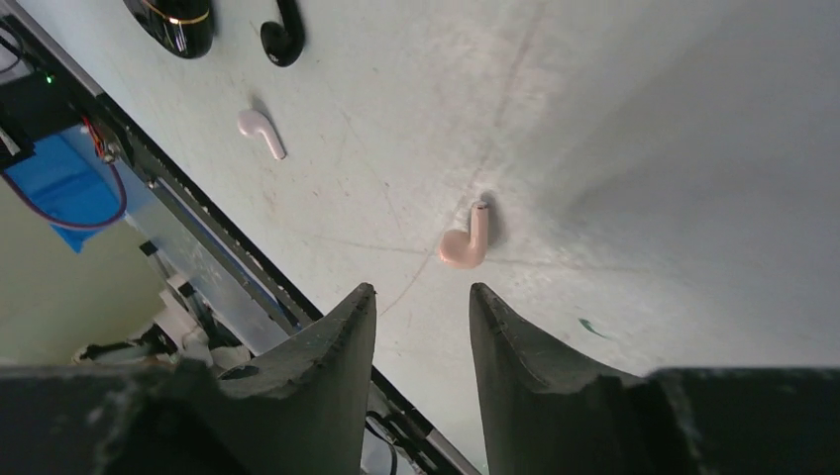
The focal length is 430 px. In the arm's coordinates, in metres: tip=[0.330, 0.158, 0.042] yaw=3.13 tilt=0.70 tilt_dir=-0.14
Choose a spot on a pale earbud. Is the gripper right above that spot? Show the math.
Pale earbud: at (462, 249)
Where the gripper would land: (472, 240)
Error right in the picture ~ -0.005 m
Error up in the picture ~ -0.008 m
Picture right, in the arm's axes = (cos(yaw), sin(yaw)) = (cos(3.13), sin(3.13)) = (-1.000, 0.012)
Picture up, in the arm's axes = (-sin(yaw), cos(yaw)) = (-0.012, -1.000)
Move = error right * picture right + error up * picture up = -0.005 * (-1.000, 0.012) + (-0.008) * (-0.012, -1.000) = (0.005, 0.008) m
Goal = tip + move = (0.330, 0.158) + (0.005, 0.008) = (0.335, 0.166) m
Distance to move = sqrt(0.005**2 + 0.008**2) = 0.009 m
Lined up (within 0.02 m)? 0.009 < 0.02, so yes
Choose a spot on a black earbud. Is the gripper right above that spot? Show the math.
Black earbud: at (284, 39)
Where the gripper would land: (472, 240)
Error right in the picture ~ -0.089 m
Error up in the picture ~ 0.058 m
Picture right, in the arm's axes = (cos(yaw), sin(yaw)) = (cos(3.13), sin(3.13)) = (-1.000, 0.012)
Picture up, in the arm's axes = (-sin(yaw), cos(yaw)) = (-0.012, -1.000)
Move = error right * picture right + error up * picture up = -0.089 * (-1.000, 0.012) + 0.058 * (-0.012, -1.000) = (0.088, -0.059) m
Goal = tip + move = (0.330, 0.158) + (0.088, -0.059) = (0.418, 0.099) m
Distance to move = sqrt(0.088**2 + (-0.059)**2) = 0.106 m
Lined up (within 0.02 m)? 0.106 >= 0.02, so no
